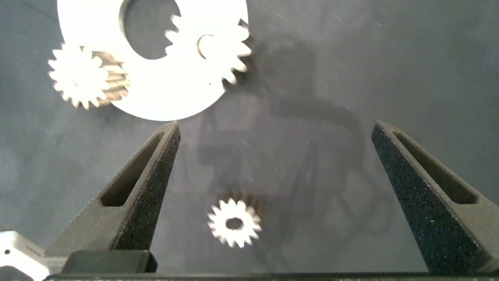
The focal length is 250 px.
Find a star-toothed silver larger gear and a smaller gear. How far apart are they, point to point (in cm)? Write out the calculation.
Star-toothed silver larger gear: pixel (208, 47), depth ≈ 17.4 cm
Smaller gear: pixel (89, 75), depth ≈ 16.7 cm
Difference across the image ≈ 8.1 cm
Depth difference = 17.4 − 16.7 = 0.7 cm
Straight-line distance = √(difference across the image² + depth difference²) = √(8.1² + 0.7²) = 8.1 cm
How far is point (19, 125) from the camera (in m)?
0.22
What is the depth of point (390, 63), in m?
0.18
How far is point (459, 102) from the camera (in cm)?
17.9
